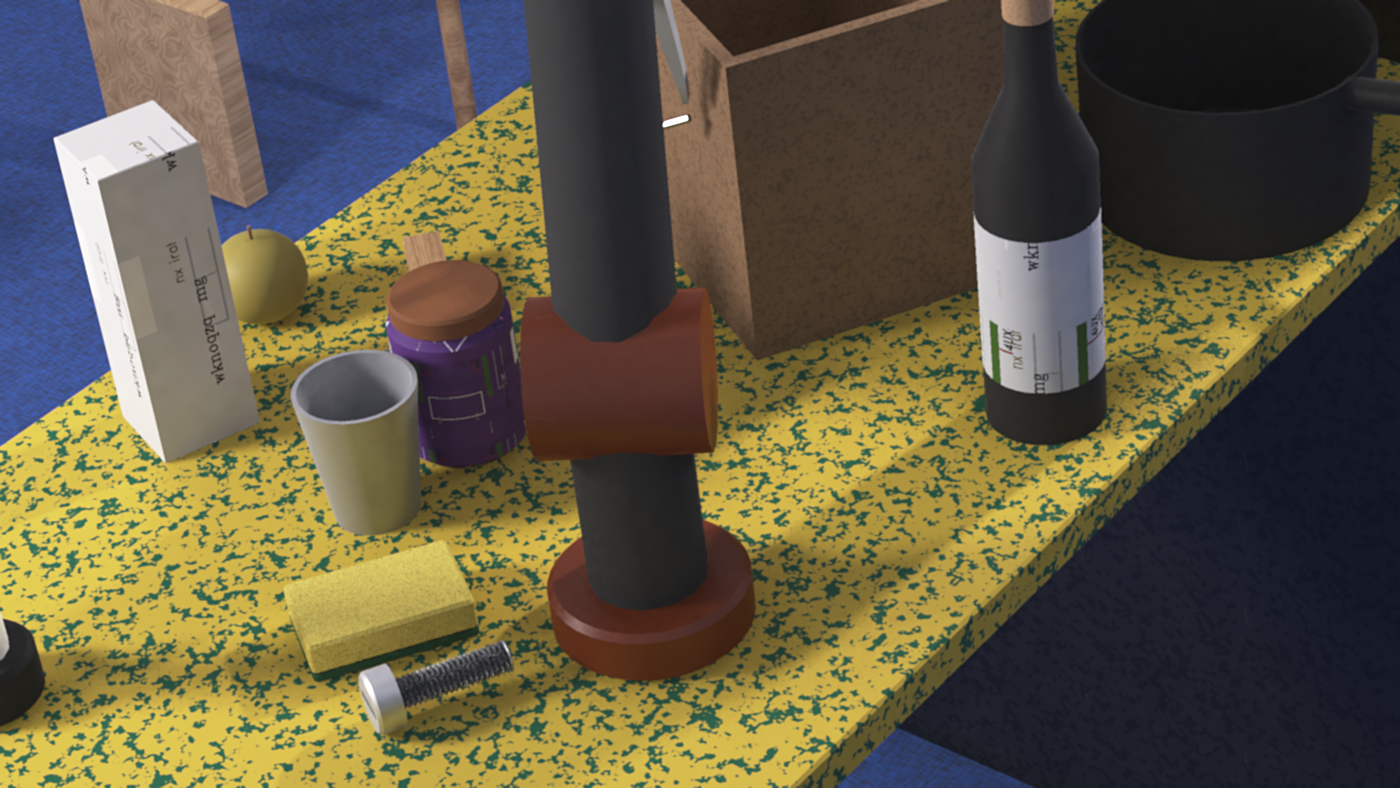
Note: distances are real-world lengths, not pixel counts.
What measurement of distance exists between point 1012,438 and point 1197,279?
0.210 m

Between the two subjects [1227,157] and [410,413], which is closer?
[410,413]

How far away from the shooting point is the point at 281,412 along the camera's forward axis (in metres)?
2.132

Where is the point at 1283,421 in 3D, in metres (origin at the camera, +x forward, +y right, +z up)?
(2.607, 0.466, -0.022)

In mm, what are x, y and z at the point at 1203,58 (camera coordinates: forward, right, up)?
(2294, 354, 236)

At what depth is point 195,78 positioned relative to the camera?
395.9cm

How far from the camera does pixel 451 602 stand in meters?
1.909

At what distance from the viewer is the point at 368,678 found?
1.843 m

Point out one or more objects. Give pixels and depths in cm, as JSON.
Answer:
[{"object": "jar", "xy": [459, 361], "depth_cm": 200.8}, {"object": "pot", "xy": [1232, 157], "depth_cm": 211.5}]

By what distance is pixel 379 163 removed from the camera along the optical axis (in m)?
4.097

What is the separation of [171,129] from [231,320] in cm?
13.4

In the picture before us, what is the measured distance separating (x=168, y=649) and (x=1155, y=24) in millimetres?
823

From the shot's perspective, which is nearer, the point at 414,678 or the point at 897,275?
the point at 414,678

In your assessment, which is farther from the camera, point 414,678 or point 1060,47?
point 1060,47

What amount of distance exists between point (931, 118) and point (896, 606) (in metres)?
0.348

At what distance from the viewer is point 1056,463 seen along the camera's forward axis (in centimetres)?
200.5

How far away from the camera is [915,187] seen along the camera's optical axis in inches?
82.87

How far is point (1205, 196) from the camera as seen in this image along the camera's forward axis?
7.012ft
